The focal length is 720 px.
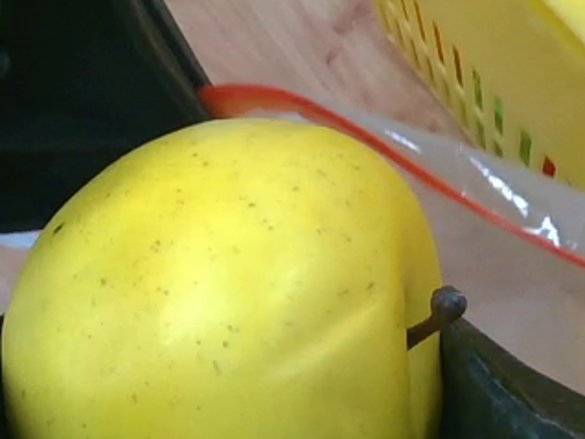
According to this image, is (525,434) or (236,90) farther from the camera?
(236,90)

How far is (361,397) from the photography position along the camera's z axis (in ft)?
0.334

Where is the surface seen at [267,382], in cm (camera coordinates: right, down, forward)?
(-0.3, 2.2, 9.7)

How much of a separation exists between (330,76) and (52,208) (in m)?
0.290

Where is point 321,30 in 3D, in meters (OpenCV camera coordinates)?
(0.017, -0.116, 0.442)

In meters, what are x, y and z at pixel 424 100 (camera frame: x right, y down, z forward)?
(0.075, -0.069, 0.415)

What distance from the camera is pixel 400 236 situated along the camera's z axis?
11.4 centimetres

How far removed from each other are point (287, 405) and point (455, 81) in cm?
27.0

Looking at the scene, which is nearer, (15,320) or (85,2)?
(15,320)

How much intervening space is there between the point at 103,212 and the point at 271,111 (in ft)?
0.242

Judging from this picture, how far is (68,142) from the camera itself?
15.2 centimetres

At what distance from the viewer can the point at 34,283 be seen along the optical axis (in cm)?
10.9

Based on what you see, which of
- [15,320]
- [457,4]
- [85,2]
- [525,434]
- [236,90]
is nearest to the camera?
[525,434]

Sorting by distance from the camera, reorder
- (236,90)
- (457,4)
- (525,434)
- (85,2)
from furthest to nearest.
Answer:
(457,4)
(236,90)
(85,2)
(525,434)

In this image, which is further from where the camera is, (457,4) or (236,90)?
(457,4)

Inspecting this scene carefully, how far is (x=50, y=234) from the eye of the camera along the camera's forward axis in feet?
0.373

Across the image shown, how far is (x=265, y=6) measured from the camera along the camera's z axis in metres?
0.455

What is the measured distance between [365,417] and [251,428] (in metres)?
0.017

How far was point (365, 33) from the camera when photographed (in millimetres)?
436

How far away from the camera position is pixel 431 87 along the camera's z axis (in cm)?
40.0

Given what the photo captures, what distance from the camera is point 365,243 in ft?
0.351

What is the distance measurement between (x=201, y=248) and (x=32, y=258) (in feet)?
0.105
